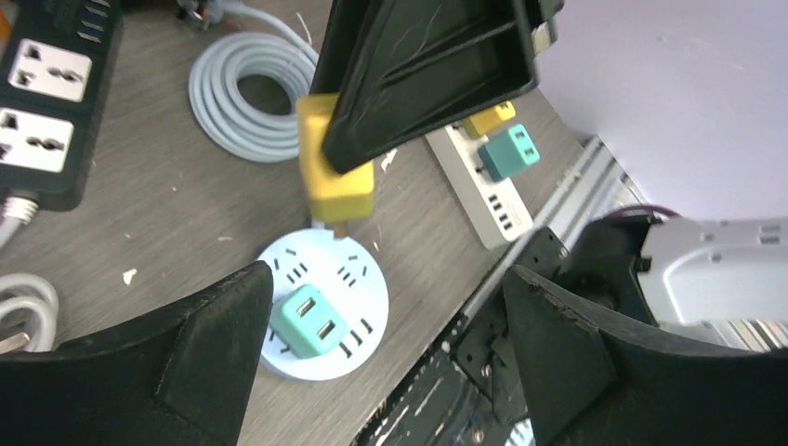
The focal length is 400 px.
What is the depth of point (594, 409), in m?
0.082
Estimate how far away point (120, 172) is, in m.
0.276
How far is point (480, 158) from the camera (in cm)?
40.4
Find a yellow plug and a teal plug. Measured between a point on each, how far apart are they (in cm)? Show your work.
Yellow plug: at (479, 124), depth ≈ 39.0 cm
Teal plug: at (308, 322), depth ≈ 23.2 cm
Offset in the image plane ≈ 20.4 cm
Depth offset = 39.0 − 23.2 = 15.8 cm
Distance = √(offset in the image plane² + depth offset²) = √(20.4² + 15.8²) = 25.8 cm
